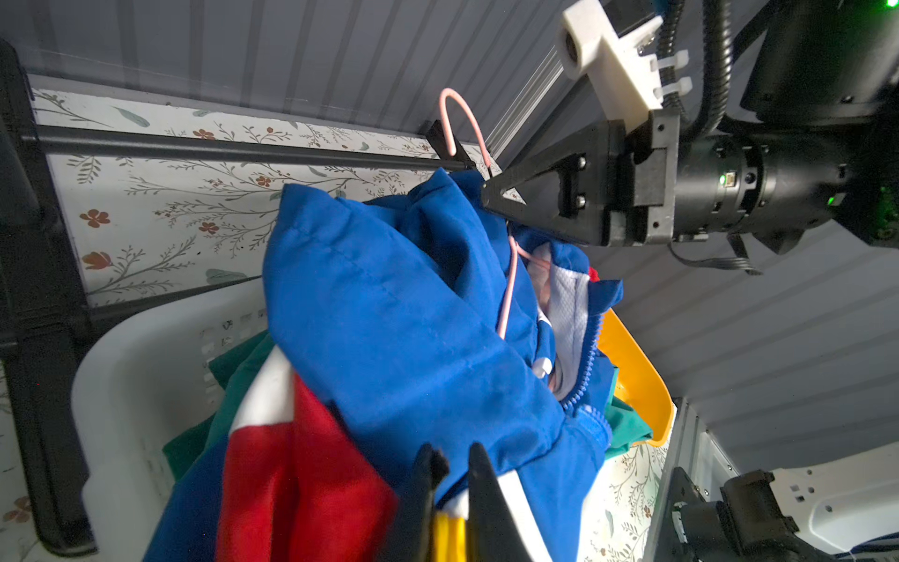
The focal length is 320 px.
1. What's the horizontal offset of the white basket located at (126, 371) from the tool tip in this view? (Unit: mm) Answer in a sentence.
To line the gripper up with the white basket located at (126, 371), it needs to move 148mm left.
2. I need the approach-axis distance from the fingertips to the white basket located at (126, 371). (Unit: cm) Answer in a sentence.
To be level with the white basket located at (126, 371), the gripper must still advance 4.9cm.
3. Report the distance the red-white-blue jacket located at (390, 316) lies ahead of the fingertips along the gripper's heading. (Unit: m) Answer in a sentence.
Along the tool axis, the red-white-blue jacket located at (390, 316) sits beyond the tool tip by 0.038m.
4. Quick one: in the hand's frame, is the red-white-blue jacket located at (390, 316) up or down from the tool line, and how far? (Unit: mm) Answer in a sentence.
In the gripper's frame, the vertical correction needed to align with the red-white-blue jacket located at (390, 316) is 23mm up.
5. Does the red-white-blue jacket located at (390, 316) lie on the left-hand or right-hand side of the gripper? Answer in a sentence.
In the photo, the red-white-blue jacket located at (390, 316) is found to the left of the gripper.
